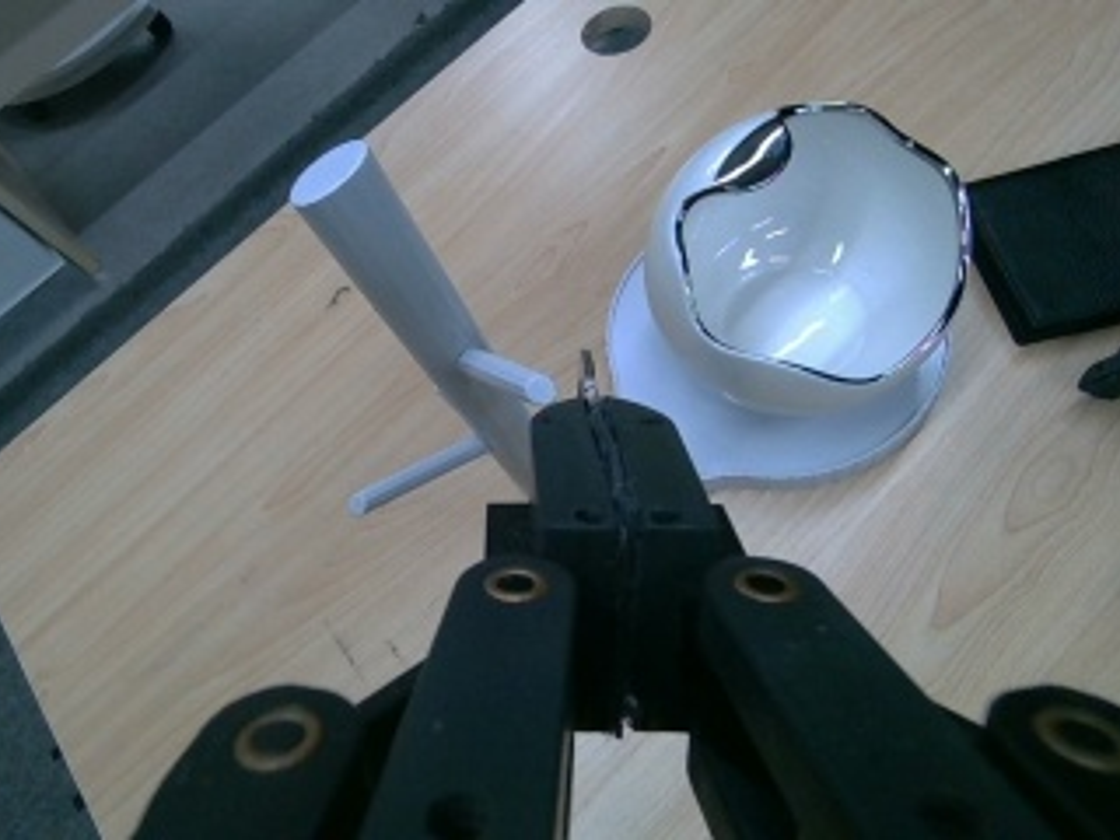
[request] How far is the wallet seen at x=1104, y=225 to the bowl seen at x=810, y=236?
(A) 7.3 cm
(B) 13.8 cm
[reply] (B) 13.8 cm
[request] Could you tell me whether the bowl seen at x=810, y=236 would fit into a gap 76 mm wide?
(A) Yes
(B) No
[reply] (B) No
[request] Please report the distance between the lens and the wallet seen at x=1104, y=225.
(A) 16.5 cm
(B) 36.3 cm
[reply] (B) 36.3 cm
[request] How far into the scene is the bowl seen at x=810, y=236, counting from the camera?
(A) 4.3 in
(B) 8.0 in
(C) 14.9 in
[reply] (C) 14.9 in
